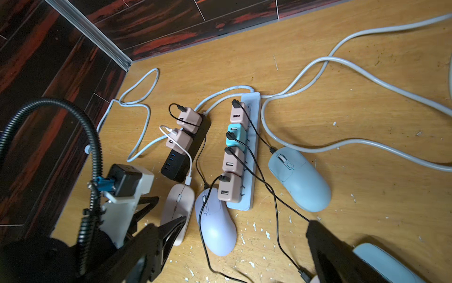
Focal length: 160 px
1. Robot, is the teal charger seen at x=234, y=128 under 47 cm from your finger tips?
yep
2. Is the blue mouse seen at x=291, y=168 positioned less than 10 cm from the arm's fingertips?
nope
3. gripper has to go left to reach the black power strip seen at x=176, y=166?
yep
4. Along the approach axis only, how far from the fingertips to the black power strip seen at x=176, y=166 in centimeters?
22.8
